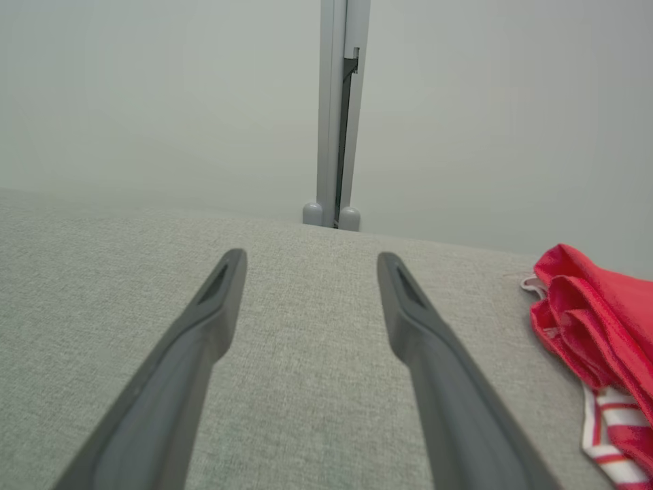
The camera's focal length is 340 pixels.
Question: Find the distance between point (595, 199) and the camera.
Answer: about 51.6 centimetres

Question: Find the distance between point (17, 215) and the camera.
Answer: about 33.1 centimetres

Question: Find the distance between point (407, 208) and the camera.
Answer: about 59.3 centimetres

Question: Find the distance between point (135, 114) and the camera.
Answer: about 59.7 centimetres

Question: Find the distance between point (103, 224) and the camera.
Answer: about 31.8 centimetres

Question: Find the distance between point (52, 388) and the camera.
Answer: about 16.6 centimetres

